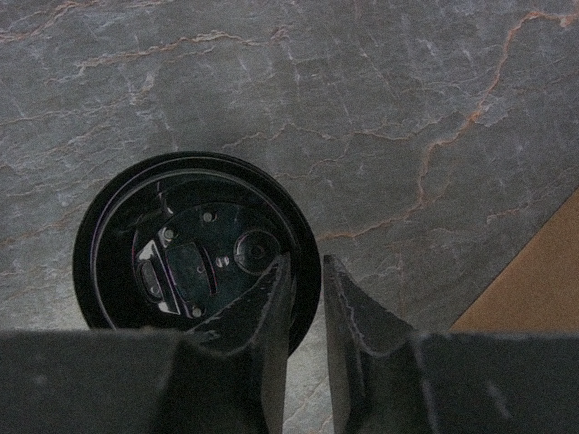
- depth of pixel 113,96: 20.3 cm
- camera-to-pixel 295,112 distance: 22.1 cm
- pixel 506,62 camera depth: 24.6 cm
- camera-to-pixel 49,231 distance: 20.0 cm
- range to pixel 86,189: 20.2 cm
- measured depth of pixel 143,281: 15.5 cm
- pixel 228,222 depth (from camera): 15.5 cm
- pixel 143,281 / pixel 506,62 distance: 25.1 cm
